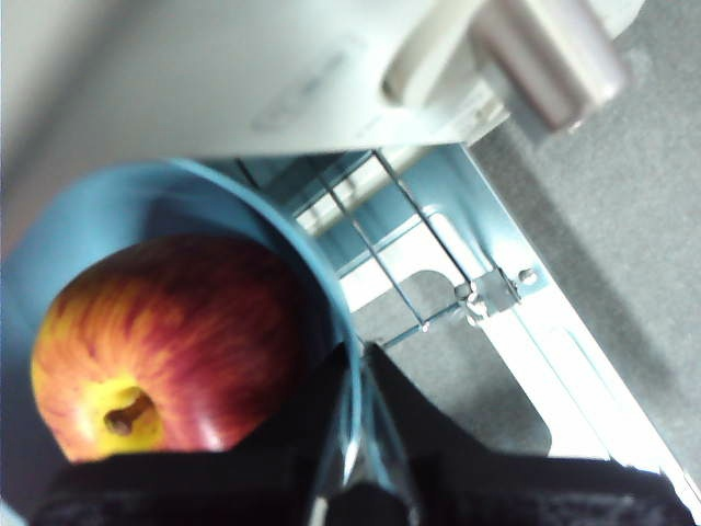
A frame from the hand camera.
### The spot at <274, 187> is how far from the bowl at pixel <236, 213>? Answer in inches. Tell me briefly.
Close to 2.9 inches.

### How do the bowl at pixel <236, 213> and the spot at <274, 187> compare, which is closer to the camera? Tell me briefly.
The bowl at pixel <236, 213>, by the look of it.

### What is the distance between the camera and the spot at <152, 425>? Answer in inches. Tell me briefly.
Looks like 4.7 inches.

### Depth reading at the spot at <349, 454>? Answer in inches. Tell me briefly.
Roughly 4.5 inches.

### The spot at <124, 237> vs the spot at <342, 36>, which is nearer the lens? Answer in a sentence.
The spot at <342, 36> is in front.

